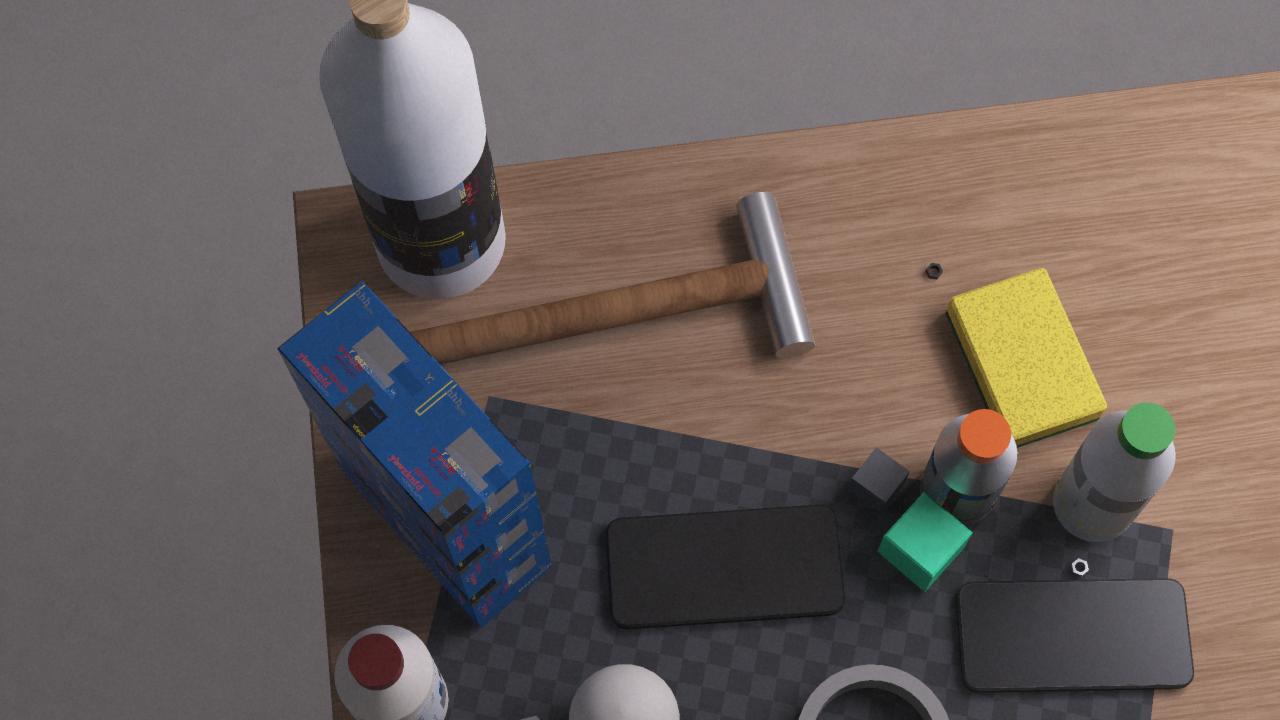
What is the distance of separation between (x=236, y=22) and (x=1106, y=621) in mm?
1584

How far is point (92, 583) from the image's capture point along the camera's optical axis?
220.7 cm

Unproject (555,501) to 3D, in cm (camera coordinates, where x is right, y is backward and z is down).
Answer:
(-5.4, -126.1, 9.1)

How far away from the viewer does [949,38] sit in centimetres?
243.8

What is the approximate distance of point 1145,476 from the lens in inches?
44.77

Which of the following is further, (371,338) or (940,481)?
(940,481)

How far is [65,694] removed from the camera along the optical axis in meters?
2.163

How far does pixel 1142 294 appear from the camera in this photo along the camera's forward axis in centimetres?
130.7

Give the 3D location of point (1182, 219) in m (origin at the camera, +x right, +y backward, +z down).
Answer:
(0.367, -1.326, -0.095)

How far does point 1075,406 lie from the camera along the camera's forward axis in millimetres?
1253

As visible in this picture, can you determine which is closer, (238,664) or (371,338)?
(371,338)

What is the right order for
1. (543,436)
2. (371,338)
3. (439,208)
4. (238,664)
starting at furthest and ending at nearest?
(238,664) → (543,436) → (439,208) → (371,338)

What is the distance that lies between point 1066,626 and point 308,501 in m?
1.204

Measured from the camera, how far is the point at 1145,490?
1.147 m

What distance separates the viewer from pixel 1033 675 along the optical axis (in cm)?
121.0

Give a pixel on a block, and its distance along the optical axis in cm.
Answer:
(924, 541), 120.9 cm

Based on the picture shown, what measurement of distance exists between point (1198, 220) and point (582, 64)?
1224mm

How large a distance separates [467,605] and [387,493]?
0.113 meters

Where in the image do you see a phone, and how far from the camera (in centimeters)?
(1074, 635), 121.8 centimeters
